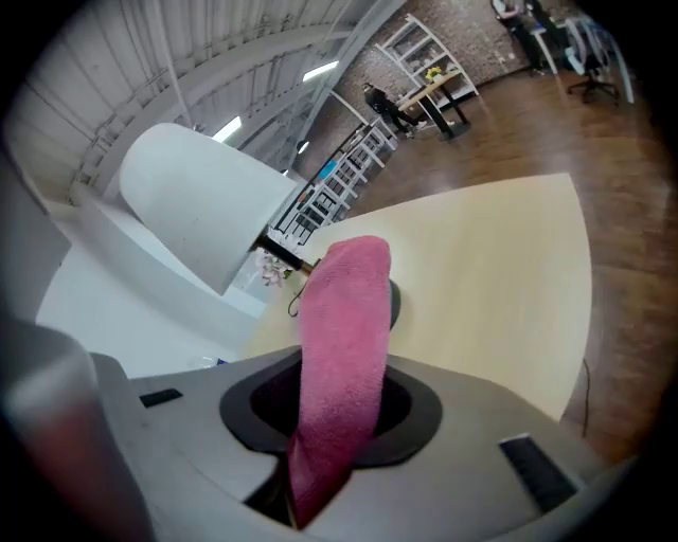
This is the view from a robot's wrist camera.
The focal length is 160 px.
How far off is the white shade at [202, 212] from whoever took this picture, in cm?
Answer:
about 10.3 cm
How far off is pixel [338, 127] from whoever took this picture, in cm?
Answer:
about 385.6 cm
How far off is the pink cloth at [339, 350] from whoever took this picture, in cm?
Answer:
about 7.2 cm
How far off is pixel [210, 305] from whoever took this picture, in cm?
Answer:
about 98.7 cm
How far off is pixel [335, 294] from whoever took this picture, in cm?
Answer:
about 8.7 cm
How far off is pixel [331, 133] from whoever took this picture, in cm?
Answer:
about 399.4 cm
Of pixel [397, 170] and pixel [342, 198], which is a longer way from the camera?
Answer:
pixel [342, 198]
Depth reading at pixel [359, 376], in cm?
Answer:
about 6.8 cm
